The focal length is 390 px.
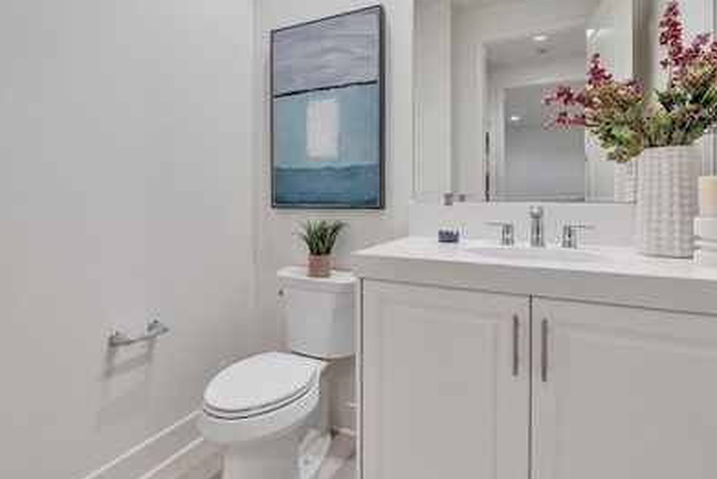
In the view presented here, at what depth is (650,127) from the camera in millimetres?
1098

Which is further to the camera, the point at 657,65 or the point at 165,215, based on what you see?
the point at 165,215

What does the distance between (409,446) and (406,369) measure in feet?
0.68

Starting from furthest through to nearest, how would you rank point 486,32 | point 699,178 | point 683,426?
point 486,32 > point 699,178 > point 683,426

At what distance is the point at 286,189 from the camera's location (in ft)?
6.02

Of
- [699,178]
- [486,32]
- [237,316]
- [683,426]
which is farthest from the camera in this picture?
[237,316]

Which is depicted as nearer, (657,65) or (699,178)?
(699,178)

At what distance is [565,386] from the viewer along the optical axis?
0.93m

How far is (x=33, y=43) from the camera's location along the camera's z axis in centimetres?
107

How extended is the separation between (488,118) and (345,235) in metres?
0.76

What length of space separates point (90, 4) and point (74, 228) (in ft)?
2.42

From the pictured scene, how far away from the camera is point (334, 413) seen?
6.03 feet

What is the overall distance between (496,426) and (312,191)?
3.78 feet

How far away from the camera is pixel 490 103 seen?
147 cm

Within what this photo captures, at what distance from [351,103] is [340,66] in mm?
169

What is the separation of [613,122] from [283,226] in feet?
4.49

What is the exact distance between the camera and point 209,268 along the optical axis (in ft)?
5.70

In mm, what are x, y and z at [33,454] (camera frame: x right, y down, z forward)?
(-952, 612, 1194)

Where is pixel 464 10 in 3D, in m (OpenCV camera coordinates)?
(0.41, -0.91, 1.46)

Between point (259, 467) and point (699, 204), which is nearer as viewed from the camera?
point (699, 204)

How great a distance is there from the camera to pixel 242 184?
1.88 metres

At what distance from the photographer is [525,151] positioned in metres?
1.43

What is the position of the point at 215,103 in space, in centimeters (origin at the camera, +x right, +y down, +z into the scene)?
(-65, -62, 168)
